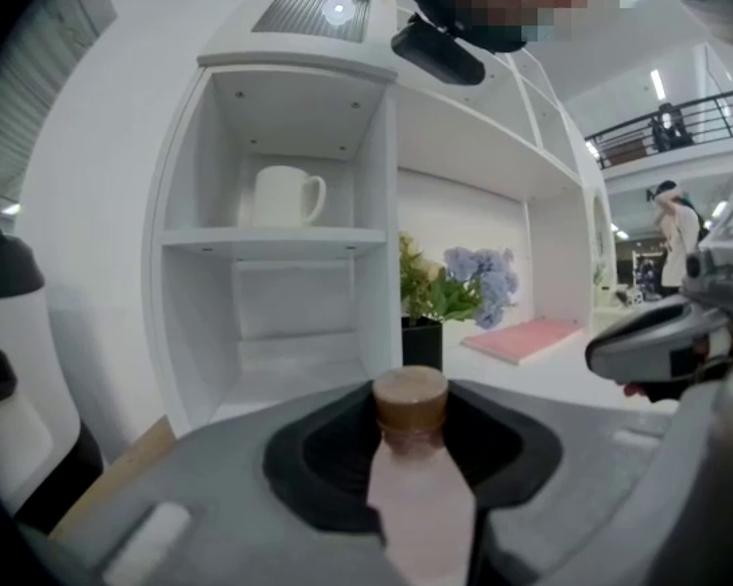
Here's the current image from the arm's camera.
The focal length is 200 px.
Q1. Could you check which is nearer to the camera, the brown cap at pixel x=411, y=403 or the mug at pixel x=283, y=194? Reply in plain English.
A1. The brown cap sits closer.

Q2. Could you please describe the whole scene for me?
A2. A gripper is in the foreground, holding something with a round brown top, in front of a white shelving unit with a white mug in one compartment. To the right are flowers in a dark pot and a flat pink item on a white surface. Further back, a person stands in a bright indoor space with a railed upper level.

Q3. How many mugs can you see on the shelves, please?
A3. There is one mug.

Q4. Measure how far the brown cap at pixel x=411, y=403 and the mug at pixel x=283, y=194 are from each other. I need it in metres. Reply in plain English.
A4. About 0.260 metres apart.

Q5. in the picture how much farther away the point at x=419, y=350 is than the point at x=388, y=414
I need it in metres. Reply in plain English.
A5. Estimated 0.239 metres.

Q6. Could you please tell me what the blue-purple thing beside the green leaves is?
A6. A cluster of flowers.

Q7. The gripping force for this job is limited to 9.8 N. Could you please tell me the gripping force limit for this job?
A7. 9.8 N.

